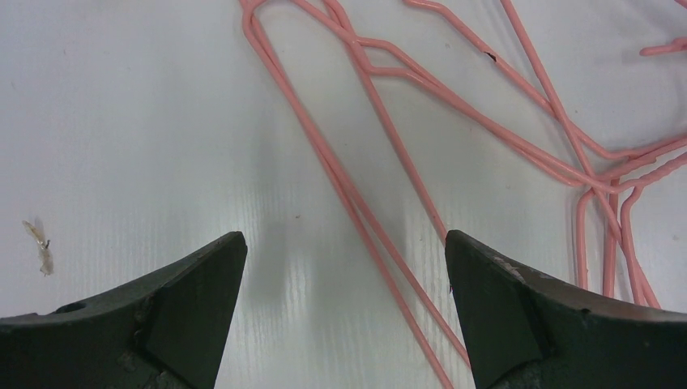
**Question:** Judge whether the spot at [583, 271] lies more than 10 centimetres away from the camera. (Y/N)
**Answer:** Y

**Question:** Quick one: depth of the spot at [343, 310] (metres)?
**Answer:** Maybe 0.188 metres.

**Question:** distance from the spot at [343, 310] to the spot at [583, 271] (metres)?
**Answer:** I get 0.135 metres.

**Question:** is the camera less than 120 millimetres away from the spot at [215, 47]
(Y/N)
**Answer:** N

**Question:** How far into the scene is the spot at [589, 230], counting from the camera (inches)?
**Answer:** The spot at [589, 230] sits about 7.7 inches away.

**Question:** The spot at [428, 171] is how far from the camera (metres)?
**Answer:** Looks like 0.193 metres.

